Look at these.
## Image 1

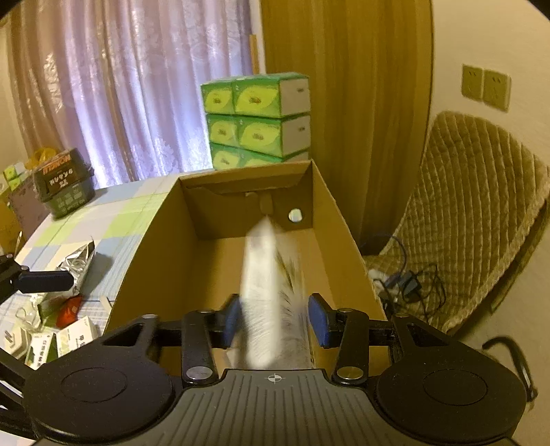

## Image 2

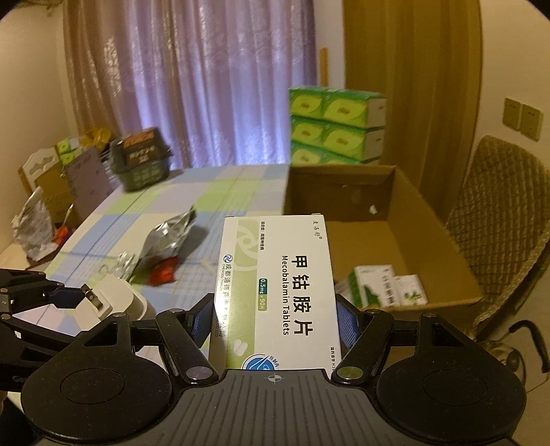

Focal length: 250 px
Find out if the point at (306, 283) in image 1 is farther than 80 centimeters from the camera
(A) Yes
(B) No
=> (B)
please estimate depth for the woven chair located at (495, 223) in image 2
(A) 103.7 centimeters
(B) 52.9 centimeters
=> (B)
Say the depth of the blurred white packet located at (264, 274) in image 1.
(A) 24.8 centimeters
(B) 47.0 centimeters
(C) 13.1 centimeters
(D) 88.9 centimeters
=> (C)
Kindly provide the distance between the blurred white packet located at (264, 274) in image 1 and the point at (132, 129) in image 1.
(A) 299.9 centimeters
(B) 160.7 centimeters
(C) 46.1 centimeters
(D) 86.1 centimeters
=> (B)
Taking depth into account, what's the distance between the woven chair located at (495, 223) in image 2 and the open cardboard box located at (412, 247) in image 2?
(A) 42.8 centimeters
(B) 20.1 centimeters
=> (A)
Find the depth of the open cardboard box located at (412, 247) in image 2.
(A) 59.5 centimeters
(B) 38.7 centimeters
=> (B)
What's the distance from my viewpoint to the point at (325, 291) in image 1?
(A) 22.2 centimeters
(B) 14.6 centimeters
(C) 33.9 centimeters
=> (C)
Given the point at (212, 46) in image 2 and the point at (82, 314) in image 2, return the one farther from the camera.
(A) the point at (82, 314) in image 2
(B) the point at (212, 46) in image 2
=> (B)
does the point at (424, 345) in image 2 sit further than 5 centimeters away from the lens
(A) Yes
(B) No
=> (A)
